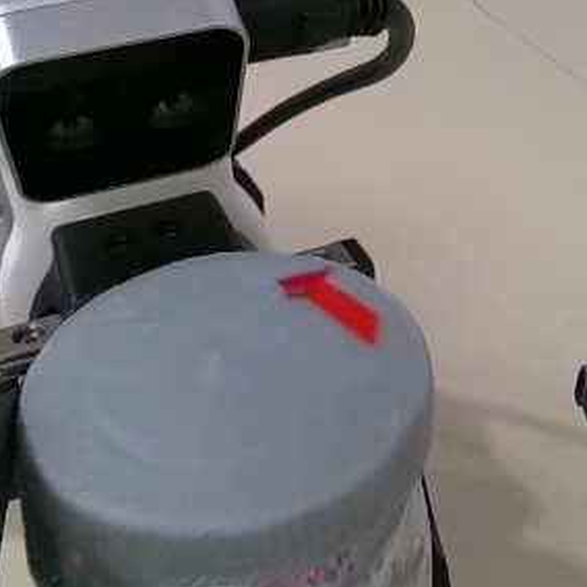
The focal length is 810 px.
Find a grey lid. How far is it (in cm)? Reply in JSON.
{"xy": [213, 430], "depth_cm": 8.7}
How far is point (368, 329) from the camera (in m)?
0.097
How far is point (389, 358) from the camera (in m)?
0.094
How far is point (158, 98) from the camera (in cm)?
13.2
